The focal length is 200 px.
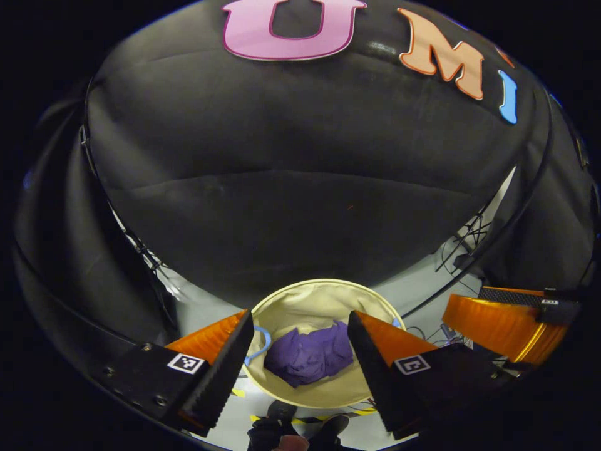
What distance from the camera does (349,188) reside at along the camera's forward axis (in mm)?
462

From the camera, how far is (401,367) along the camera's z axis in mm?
63

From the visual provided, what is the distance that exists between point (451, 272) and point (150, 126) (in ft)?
5.312

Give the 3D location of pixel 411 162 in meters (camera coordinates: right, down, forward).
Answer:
(0.269, -0.175, 0.411)

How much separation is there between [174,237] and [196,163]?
25.9 cm

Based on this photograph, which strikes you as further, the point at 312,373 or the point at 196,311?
the point at 196,311

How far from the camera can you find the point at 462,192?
0.462 meters

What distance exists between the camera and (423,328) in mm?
791

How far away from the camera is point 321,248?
1.967 ft

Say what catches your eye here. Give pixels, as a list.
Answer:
- crumpled purple garment (309, 357)
- round cream laundry hamper (303, 300)

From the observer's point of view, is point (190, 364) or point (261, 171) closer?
point (190, 364)

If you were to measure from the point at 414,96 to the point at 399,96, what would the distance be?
0.121ft

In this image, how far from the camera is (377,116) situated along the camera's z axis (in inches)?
13.06

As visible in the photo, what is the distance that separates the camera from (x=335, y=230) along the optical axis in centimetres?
55.6

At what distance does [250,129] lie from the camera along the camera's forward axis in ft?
1.098

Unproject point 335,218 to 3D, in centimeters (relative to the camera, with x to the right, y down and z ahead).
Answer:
(9.2, -2.0, 52.4)

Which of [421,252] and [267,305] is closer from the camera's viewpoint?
[267,305]

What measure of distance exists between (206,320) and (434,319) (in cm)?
120.5
